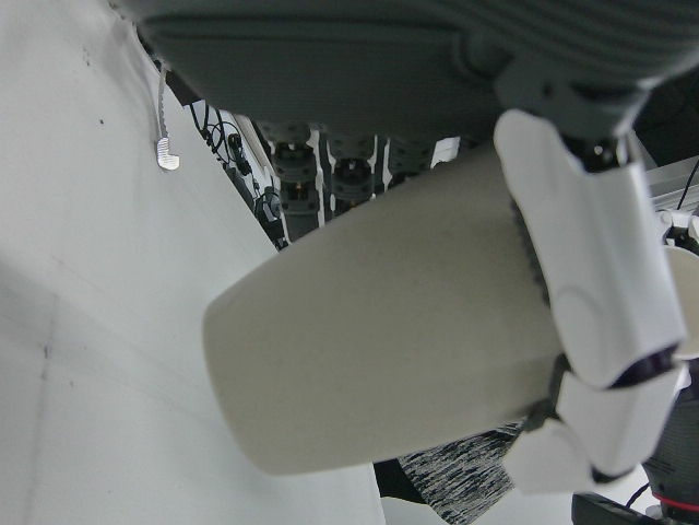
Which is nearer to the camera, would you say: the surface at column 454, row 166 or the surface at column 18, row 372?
The surface at column 454, row 166
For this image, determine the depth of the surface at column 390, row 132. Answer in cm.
10 cm
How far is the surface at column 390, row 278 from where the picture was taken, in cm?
11 cm
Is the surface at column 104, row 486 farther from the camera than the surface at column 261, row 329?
Yes
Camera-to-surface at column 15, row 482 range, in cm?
24 cm
